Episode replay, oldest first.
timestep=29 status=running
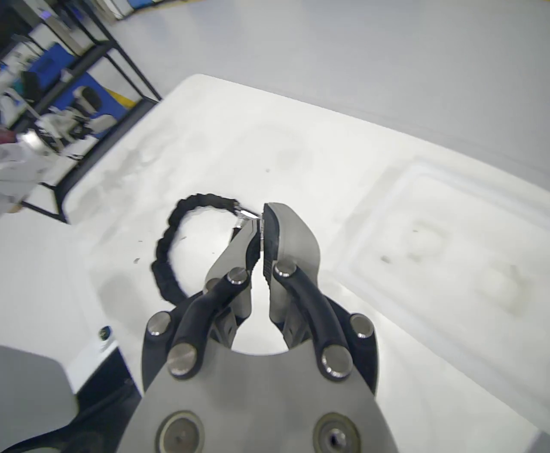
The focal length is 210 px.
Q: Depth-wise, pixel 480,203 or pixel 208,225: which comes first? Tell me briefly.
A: Pixel 480,203.
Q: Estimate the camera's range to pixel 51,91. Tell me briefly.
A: Close to 826 mm.
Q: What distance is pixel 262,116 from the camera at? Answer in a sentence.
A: Its depth is about 480 mm.
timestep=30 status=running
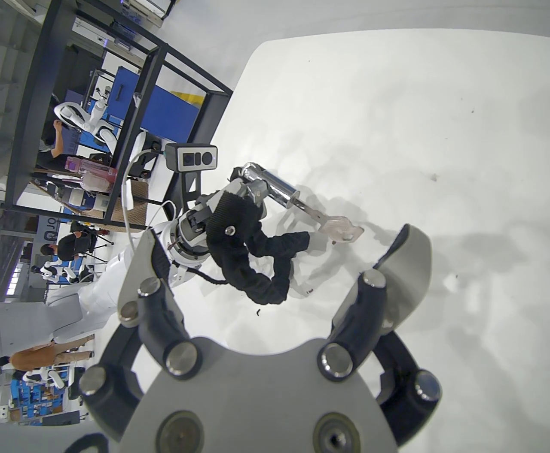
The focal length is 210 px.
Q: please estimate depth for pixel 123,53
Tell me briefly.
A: Maybe 3937 mm.
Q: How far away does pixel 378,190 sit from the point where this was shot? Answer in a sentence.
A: It's 260 mm away.
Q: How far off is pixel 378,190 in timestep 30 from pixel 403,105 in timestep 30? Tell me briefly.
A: Around 119 mm.
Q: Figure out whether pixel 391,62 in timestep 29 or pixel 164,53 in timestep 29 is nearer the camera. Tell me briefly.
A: Pixel 391,62 in timestep 29, by the look of it.
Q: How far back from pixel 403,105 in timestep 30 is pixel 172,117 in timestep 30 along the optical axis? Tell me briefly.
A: Just about 1771 mm.
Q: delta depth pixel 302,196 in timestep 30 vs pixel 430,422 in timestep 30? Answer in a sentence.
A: That's about 164 mm.
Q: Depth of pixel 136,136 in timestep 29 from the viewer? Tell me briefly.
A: Looks like 618 mm.
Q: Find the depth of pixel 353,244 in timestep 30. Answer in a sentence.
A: I'd say 268 mm.
